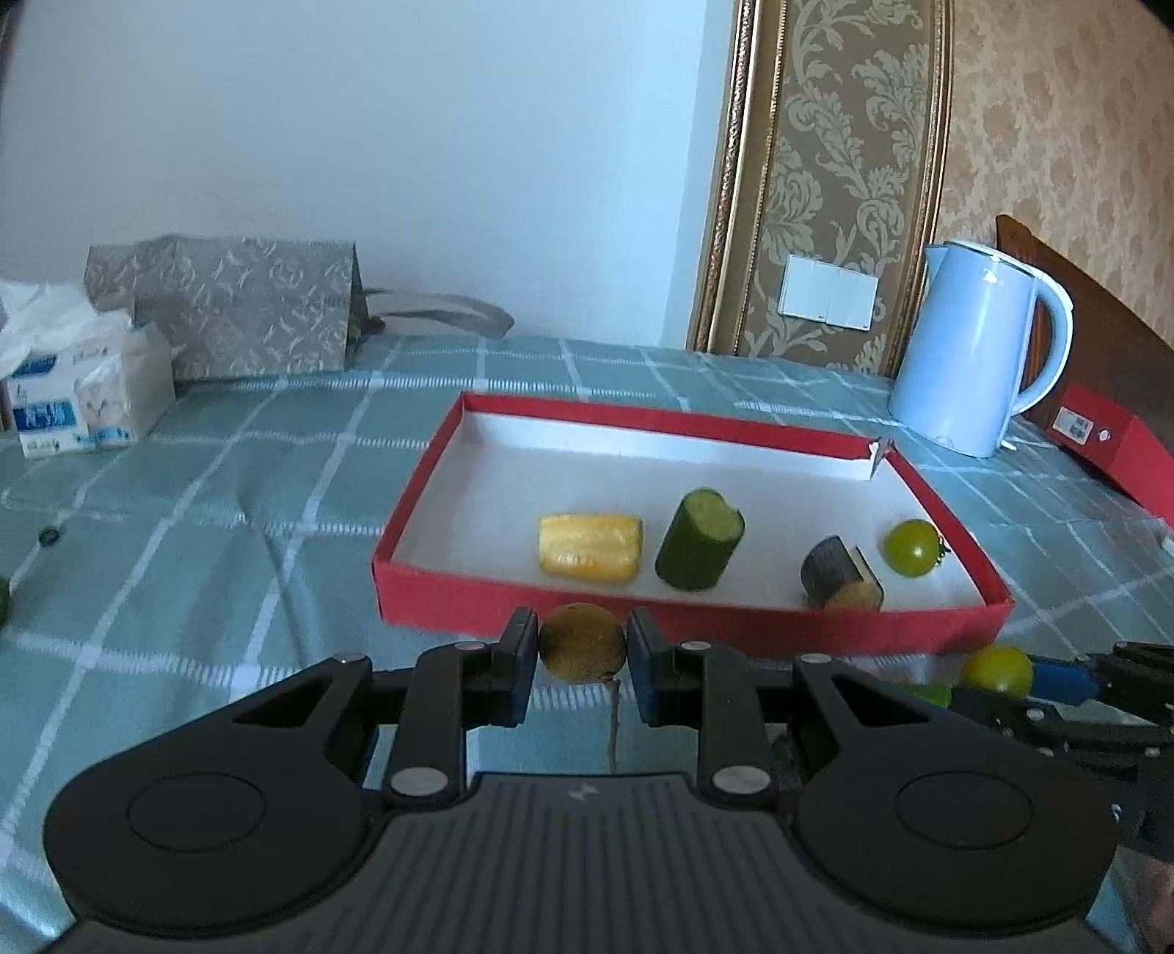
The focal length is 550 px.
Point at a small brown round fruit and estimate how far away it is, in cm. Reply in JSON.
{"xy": [580, 637], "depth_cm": 13.7}
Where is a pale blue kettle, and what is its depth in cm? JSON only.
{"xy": [955, 389], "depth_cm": 49.7}
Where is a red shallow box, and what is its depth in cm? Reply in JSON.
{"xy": [470, 472], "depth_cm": 33.2}
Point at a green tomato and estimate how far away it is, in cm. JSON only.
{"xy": [910, 548], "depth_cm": 27.6}
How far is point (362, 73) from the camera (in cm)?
54.1
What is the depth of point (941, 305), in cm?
49.3
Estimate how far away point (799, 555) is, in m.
0.296
